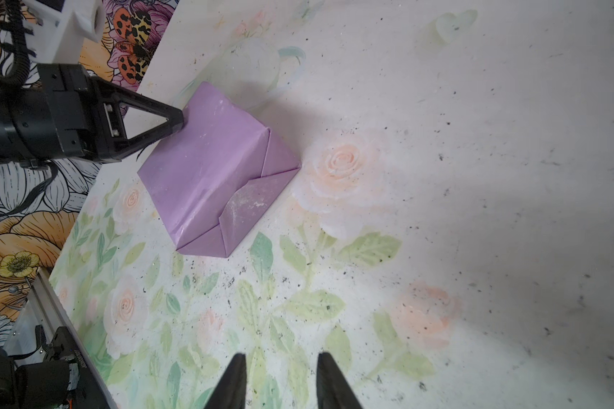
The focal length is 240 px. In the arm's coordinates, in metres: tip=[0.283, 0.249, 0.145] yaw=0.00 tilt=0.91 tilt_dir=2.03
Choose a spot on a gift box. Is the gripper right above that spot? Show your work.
Gift box: pixel (216, 173)
Spot straight below the gripper: (357, 337)
Gap right in the image ~ -0.096 m
Gap up in the image ~ 0.133 m
Image right, in the arm's axes = (cos(yaw), sin(yaw)) = (cos(0.00), sin(0.00)) = (1.000, 0.000)
Image up, in the arm's axes = (-sin(yaw), cos(yaw)) = (0.000, 1.000)
Move = gap right * image right + gap up * image up = -0.096 * (1.000, 0.000) + 0.133 * (0.000, 1.000) = (-0.096, 0.133) m
Target = tip + move = (0.283, 0.249) + (-0.096, 0.133) = (0.187, 0.382) m
Length of the move = sqrt((-0.096)**2 + 0.133**2) = 0.164 m
Lined up (within 0.02 m)? 0.164 >= 0.02, so no
